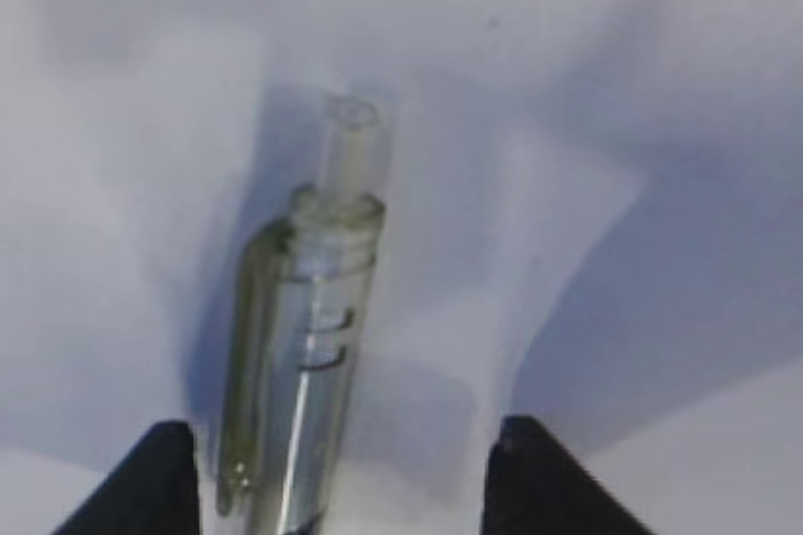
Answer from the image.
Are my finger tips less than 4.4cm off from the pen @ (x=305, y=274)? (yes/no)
Yes
